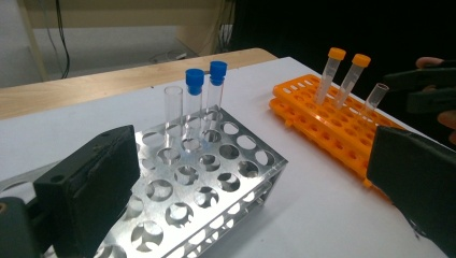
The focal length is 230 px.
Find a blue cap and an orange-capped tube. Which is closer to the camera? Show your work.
Blue cap: pixel (194, 73), depth ≈ 19.7 cm
Orange-capped tube: pixel (336, 55), depth ≈ 32.0 cm
Compare the depths: 19.7 < 32.0
Closer to the camera: blue cap
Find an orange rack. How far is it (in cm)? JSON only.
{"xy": [336, 127], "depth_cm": 32.5}
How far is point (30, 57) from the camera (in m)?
1.54
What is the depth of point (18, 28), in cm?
179.1
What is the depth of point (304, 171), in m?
0.32
